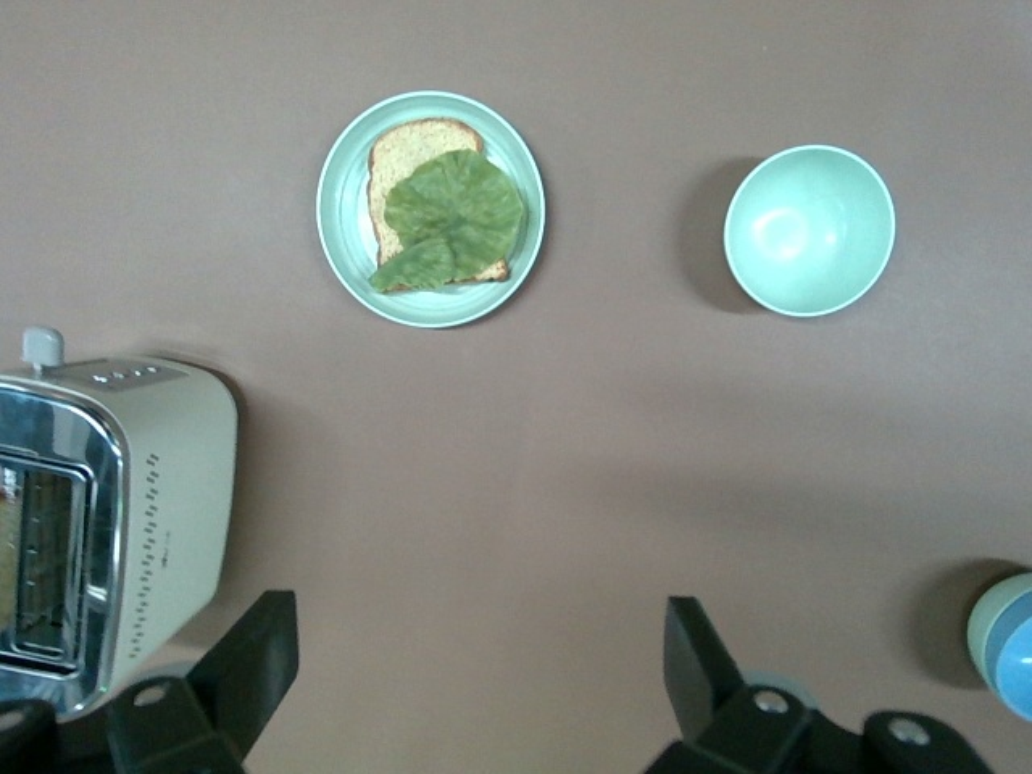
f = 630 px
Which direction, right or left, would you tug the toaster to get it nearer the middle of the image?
Right.
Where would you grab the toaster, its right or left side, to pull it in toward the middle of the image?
Right.
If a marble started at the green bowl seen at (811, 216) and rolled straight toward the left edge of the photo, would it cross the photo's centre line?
Yes.
